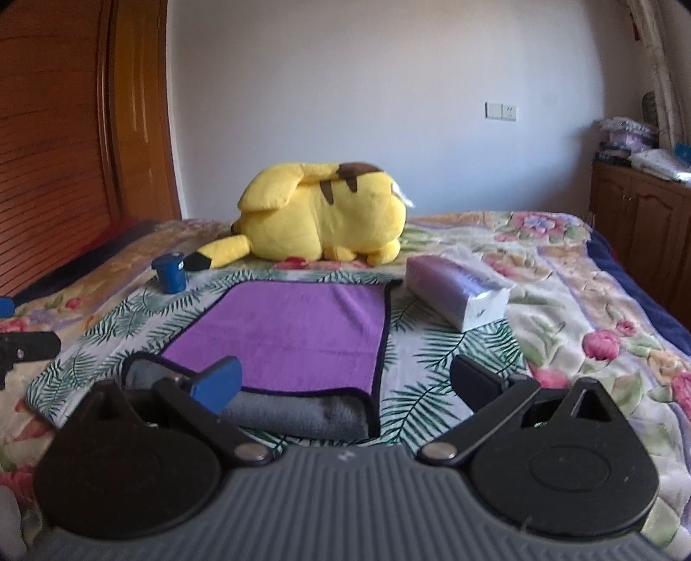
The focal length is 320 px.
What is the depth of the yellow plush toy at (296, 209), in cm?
71.5
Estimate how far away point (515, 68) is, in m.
1.182
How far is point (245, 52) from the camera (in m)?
1.380
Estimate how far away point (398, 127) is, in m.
1.457
